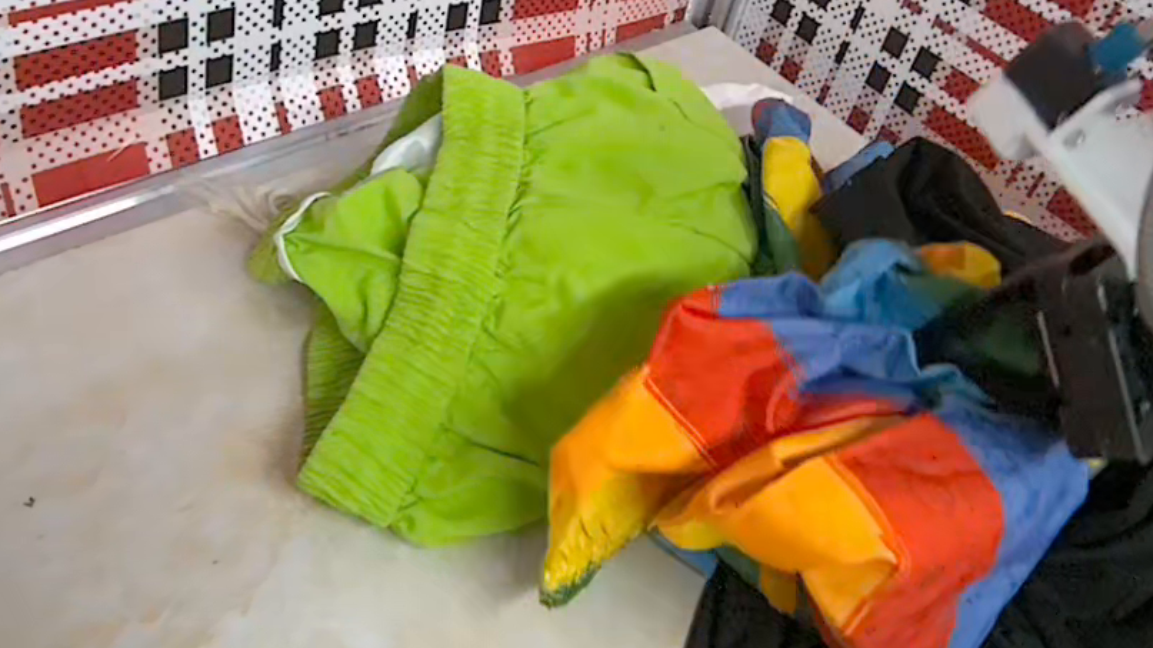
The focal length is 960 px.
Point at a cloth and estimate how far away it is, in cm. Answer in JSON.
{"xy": [492, 267], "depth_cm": 46.8}
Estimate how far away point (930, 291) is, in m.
0.423
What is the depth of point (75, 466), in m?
0.440
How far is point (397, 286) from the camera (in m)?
0.476
